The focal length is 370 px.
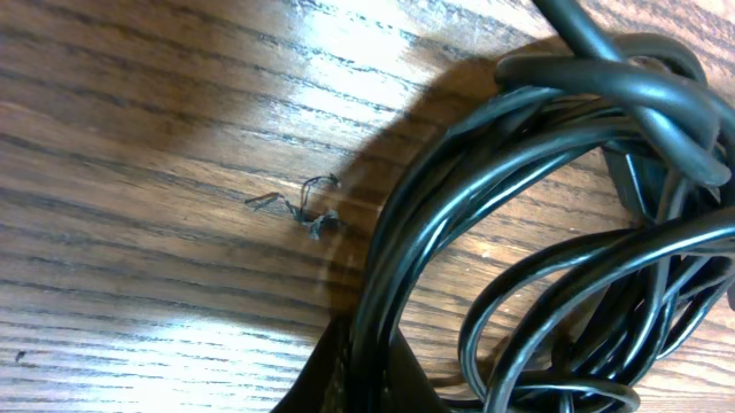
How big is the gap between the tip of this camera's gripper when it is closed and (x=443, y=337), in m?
0.029

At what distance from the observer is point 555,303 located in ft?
0.298

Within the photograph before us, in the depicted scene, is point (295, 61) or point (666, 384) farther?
point (666, 384)

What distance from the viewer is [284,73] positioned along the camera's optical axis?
0.065 meters

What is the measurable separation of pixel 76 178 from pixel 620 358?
0.158m

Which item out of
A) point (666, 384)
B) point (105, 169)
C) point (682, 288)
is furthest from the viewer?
point (666, 384)

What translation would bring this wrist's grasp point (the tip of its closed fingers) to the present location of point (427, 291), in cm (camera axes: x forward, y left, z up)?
(0.5, -1.7, 1.1)

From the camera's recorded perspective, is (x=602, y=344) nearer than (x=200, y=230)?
No

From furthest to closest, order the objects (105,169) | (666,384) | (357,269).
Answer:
(666,384) > (357,269) > (105,169)

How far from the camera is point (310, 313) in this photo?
3.56 inches

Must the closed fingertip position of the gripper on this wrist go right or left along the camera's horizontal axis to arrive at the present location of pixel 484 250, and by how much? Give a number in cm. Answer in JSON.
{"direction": "right", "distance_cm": 3.2}

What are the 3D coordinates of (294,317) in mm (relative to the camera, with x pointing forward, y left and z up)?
(89, 18, -26)

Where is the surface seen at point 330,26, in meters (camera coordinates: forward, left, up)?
(0.064, 0.007, 0.031)

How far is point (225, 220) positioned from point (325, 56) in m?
0.036

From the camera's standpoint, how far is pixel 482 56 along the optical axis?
7.5cm

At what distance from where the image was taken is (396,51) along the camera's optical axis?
69mm

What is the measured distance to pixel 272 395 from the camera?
0.099m

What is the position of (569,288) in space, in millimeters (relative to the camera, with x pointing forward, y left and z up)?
(89, -48, -19)

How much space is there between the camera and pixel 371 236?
3.37 inches

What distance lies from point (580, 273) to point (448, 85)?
5.4 cm

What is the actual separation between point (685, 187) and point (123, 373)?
138mm

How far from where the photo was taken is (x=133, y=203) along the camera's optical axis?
6.6 centimetres

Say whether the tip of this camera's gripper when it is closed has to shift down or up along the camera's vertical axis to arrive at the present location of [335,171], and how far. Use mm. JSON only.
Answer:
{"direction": "up", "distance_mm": 41}

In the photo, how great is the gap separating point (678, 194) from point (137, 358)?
13.3cm

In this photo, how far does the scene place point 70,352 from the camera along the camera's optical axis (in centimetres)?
7.5

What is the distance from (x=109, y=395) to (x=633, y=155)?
135 mm

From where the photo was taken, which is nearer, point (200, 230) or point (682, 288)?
point (200, 230)
